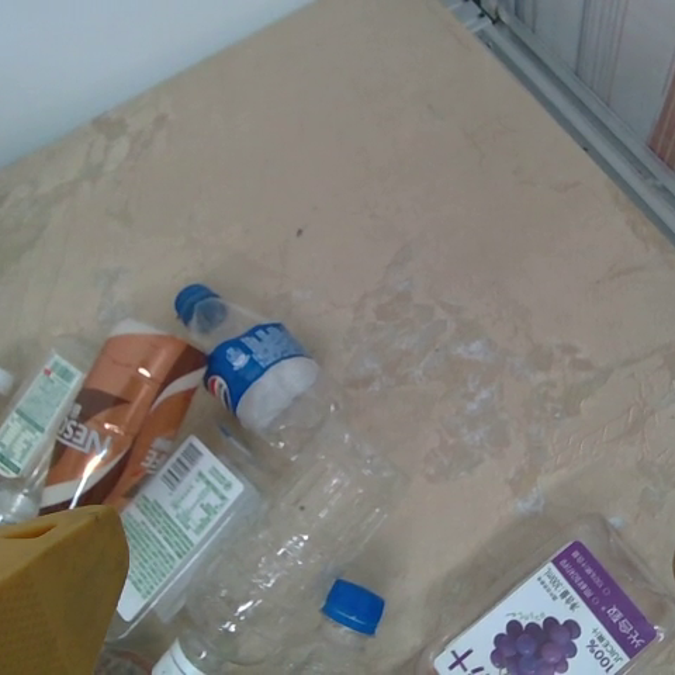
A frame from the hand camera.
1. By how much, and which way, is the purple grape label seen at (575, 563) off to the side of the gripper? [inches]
right 3.4
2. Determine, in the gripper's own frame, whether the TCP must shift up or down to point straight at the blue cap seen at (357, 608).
down
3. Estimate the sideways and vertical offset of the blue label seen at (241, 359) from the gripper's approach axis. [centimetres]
left 10.0, down 9.6
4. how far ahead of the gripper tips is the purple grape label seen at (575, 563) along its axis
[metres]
0.122
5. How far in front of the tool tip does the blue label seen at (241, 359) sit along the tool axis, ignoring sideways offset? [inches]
9.1
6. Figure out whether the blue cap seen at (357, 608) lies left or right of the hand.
left
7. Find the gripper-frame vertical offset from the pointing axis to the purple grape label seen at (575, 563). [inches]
down 5.8
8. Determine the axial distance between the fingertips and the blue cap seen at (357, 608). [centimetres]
12.0
